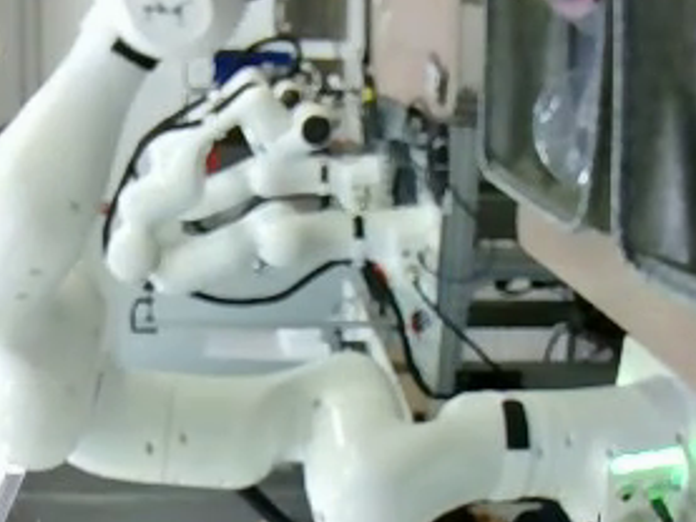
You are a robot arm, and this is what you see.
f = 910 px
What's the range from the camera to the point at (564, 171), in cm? It's about 80.4 centimeters away.
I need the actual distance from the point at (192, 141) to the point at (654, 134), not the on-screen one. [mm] Just about 1453 millimeters.
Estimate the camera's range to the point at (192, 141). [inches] Around 75.5 inches.
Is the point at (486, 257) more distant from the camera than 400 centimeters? no
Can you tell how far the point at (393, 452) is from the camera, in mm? 843 millimeters or so.
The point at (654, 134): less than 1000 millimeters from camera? yes
